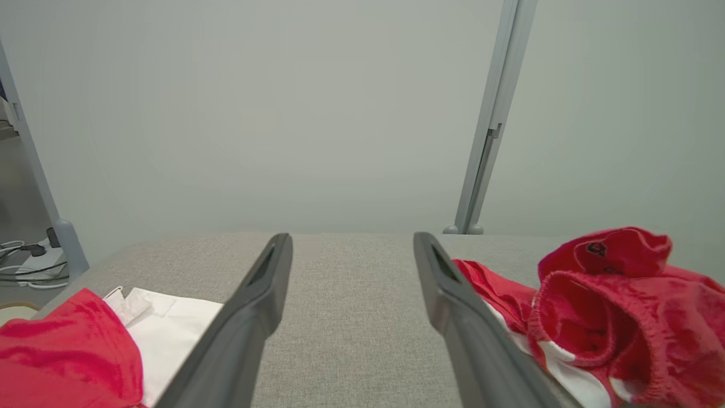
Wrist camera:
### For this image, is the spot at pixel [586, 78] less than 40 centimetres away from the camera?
no

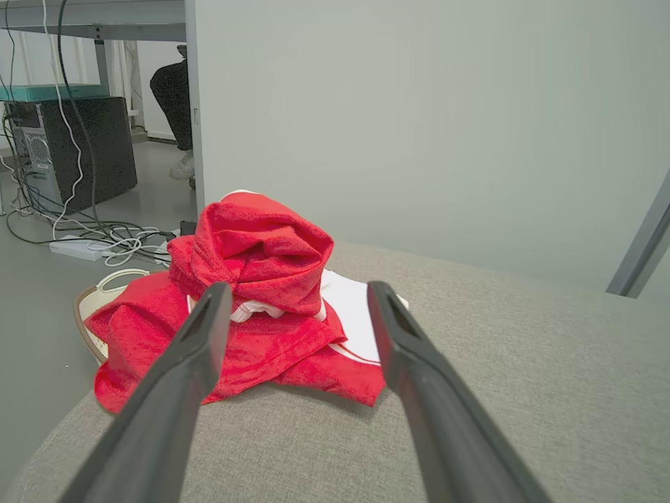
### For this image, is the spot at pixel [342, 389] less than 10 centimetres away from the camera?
no

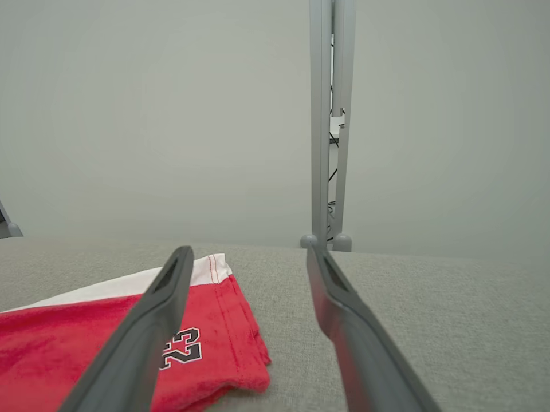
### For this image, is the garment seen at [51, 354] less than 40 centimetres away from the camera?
yes

